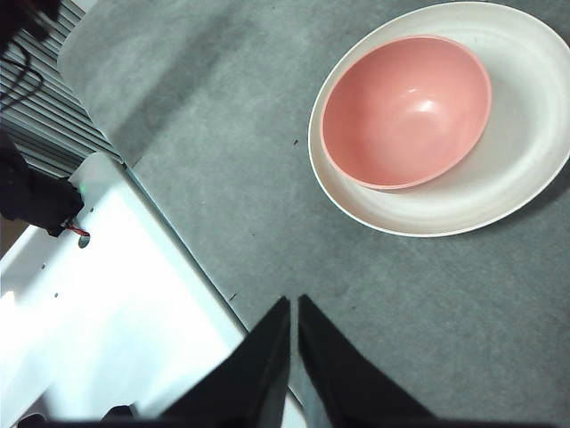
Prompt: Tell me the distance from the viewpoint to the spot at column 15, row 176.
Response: The camera's distance to the spot at column 15, row 176 comes out to 41.8 cm.

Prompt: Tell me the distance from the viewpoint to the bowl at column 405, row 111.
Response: The camera's distance to the bowl at column 405, row 111 comes out to 34.1 cm.

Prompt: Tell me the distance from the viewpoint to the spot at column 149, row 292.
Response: The camera's distance to the spot at column 149, row 292 comes out to 41.2 cm.

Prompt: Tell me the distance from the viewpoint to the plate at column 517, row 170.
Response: The camera's distance to the plate at column 517, row 170 comes out to 29.0 cm.

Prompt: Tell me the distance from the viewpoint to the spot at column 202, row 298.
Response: The camera's distance to the spot at column 202, row 298 comes out to 38.2 cm.

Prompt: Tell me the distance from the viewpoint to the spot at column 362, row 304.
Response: The camera's distance to the spot at column 362, row 304 comes out to 31.5 cm.

